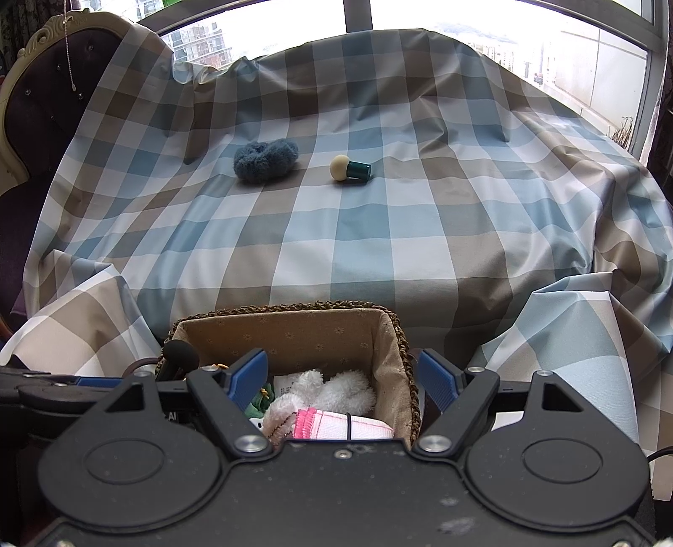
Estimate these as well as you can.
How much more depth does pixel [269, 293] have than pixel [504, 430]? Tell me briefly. Pixel [269, 293] is 258 mm farther back.
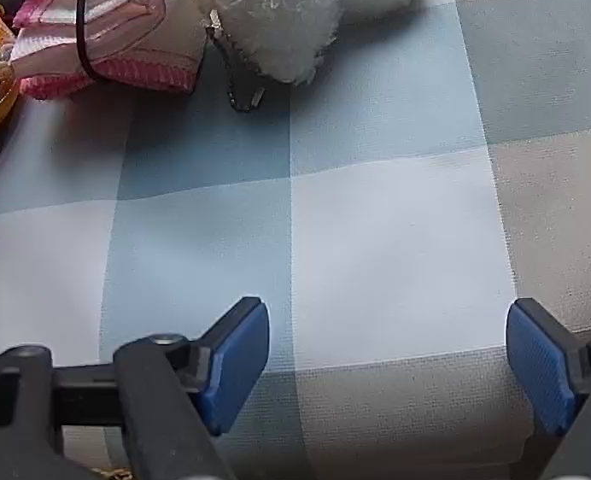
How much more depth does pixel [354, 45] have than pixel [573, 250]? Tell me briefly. Pixel [354, 45] is 50 mm farther back.
